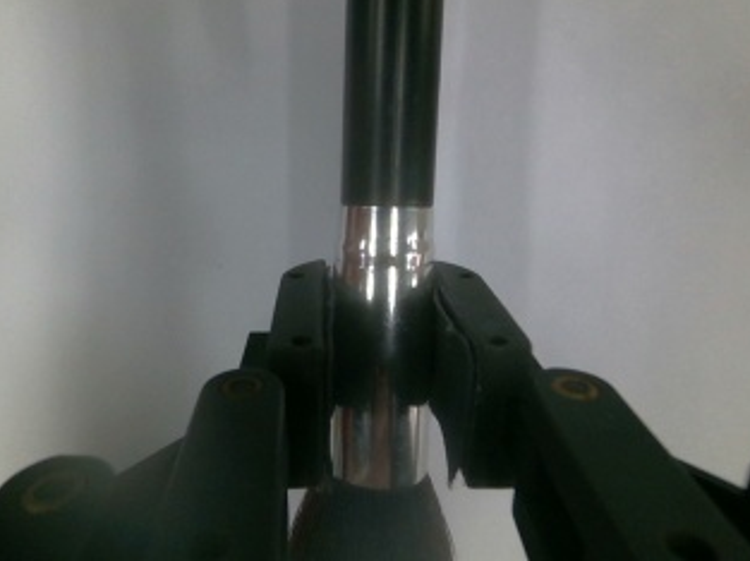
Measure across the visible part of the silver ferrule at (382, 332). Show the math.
Actual size ≈ 4.4 cm
Opposite edges: (380, 488), (384, 207)
Size in pixels = √((384 - 380)² + (488 - 207)²) = 281 px
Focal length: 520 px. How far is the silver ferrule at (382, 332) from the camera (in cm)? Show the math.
Distance from the camera = focal length · actual size / size in pixels = 520 · 4.4 / 281 = 8.1 cm
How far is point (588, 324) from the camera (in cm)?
14.8
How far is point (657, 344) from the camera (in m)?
0.148
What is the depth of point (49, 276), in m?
0.149
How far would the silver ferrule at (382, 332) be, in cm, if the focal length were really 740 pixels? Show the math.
Distance from the camera = focal length · actual size / size in pixels = 740 · 4.4 / 281 = 11.6 cm
